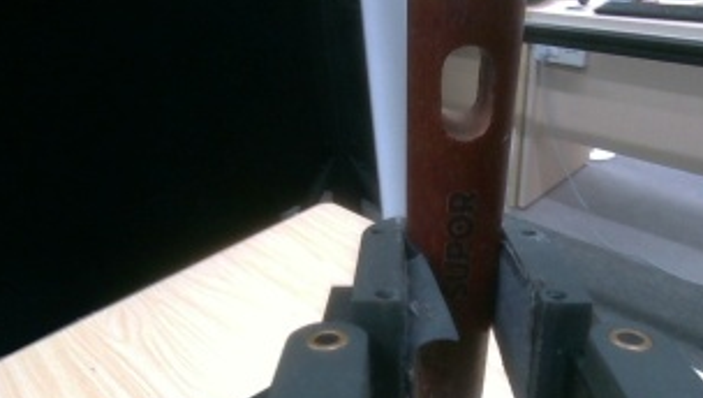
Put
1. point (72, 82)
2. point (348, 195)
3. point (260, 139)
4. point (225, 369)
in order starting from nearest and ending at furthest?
1. point (225, 369)
2. point (72, 82)
3. point (260, 139)
4. point (348, 195)

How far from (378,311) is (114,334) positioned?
588 millimetres

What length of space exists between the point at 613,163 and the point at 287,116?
1765 mm

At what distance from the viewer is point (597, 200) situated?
2.137 meters

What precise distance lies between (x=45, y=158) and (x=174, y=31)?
38.2 cm

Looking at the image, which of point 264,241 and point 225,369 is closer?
point 225,369

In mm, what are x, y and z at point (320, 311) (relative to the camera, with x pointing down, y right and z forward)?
(129, -35, 579)

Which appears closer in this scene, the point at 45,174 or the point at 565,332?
the point at 565,332

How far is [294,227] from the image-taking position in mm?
738

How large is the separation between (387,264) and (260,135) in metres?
1.387

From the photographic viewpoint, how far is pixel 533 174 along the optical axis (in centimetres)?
204.3

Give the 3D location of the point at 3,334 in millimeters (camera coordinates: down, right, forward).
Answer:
(306, -777, 1191)

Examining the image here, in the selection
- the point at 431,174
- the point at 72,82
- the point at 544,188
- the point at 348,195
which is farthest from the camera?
the point at 544,188

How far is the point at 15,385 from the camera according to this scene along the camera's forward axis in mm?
530

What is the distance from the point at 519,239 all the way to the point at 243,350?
19.35 inches

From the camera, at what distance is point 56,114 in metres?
1.085

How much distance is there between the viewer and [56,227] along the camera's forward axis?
1169 mm

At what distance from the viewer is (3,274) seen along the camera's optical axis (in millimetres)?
1133

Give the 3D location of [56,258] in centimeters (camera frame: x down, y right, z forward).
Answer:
(13.5, -66.3, 119.7)

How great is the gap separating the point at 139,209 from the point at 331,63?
2.162 ft

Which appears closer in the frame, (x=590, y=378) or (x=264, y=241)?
(x=590, y=378)

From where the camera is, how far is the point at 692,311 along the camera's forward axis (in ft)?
4.971

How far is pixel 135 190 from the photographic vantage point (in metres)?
1.260
